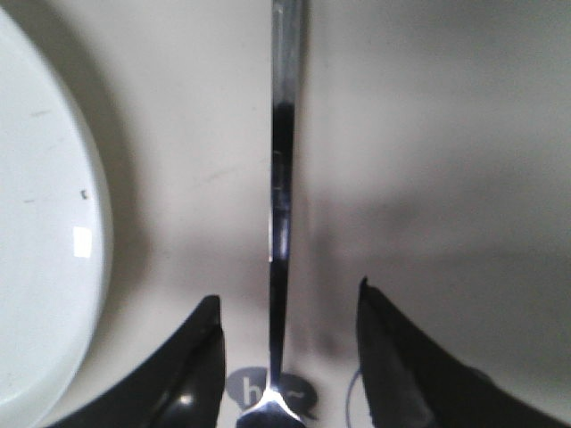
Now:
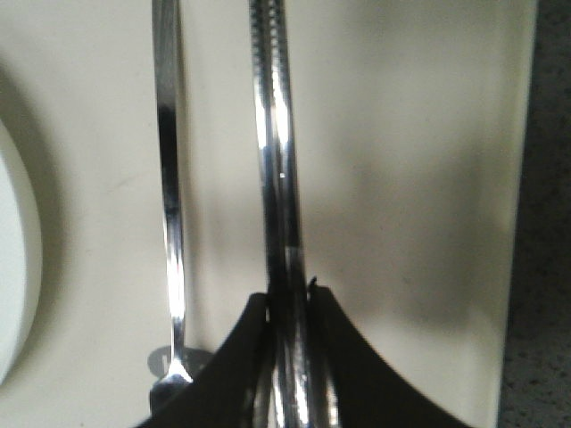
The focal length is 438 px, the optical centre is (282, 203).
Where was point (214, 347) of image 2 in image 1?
[312, 374]
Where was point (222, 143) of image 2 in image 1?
[343, 134]
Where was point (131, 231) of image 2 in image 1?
[221, 233]
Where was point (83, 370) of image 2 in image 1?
hidden
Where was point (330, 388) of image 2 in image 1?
on the gripper
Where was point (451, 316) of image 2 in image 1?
out of view
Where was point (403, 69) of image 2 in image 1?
out of view
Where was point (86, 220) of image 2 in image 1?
[166, 218]
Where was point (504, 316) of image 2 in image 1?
out of view
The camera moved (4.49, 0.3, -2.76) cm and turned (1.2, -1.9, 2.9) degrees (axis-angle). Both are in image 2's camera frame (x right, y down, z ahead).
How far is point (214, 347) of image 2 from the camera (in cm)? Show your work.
Same point in image 1: (312, 374)
Lens distortion: small
Without the rotation = (312, 374) rotated by (-1.2, 1.9, -2.9) degrees = (336, 383)
Disparity in x = 336 − 214 = 122 px
Pixels from centre = 336 − 282 = 54 px
Depth = (focal length × move right − pixels from centre × move ahead) ÷ disparity = (438 × 4.49 − 54 × (-2.76)) ÷ 122 = (1966.62 − (-149.04)) ÷ 122 = 2115.66 ÷ 122 = 17.3 cm
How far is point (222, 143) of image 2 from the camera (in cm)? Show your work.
Same point in image 1: (343, 134)
Lens distortion: small
Without the rotation = (343, 134) rotated by (-1.2, 1.9, -2.9) degrees = (354, 140)
Disparity in x = 354 − 222 = 132 px
Pixels from centre = 354 − 282 = 72 px
Depth = (focal length × move right − pixels from centre × move ahead) ÷ disparity = (438 × 4.49 − 72 × (-2.76)) ÷ 132 = (1966.62 − (-198.72)) ÷ 132 = 2165.34 ÷ 132 = 16.4 cm
